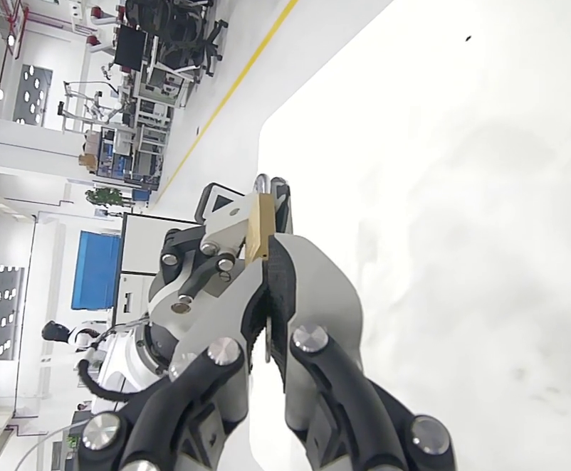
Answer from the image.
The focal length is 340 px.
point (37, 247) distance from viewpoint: 5312 millimetres.
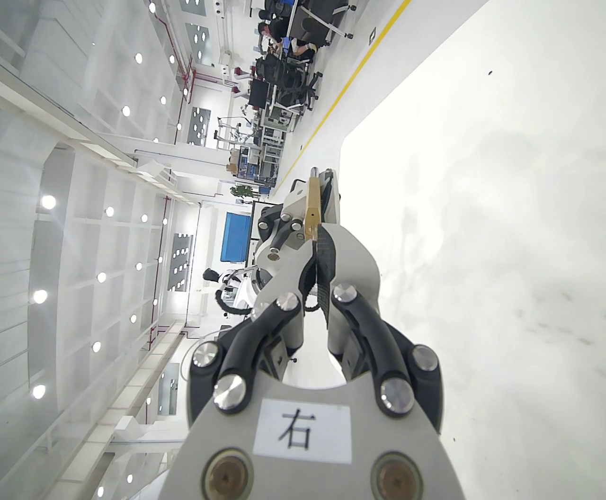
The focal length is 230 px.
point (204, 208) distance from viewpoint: 5963 millimetres.
